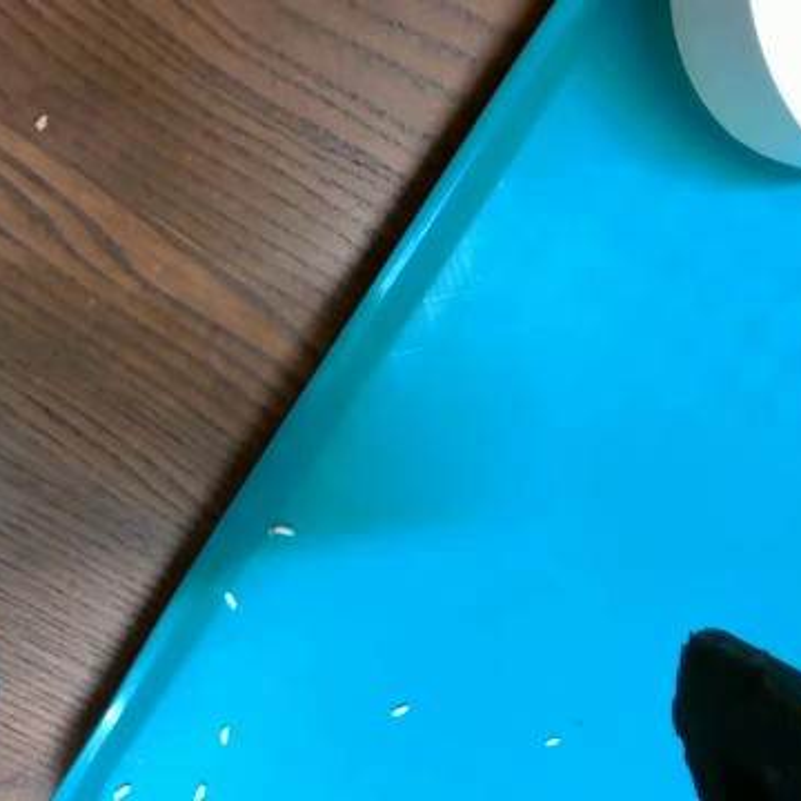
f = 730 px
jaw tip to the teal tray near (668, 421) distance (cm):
15.9
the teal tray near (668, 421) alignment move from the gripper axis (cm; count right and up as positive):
[10.0, -2.8]
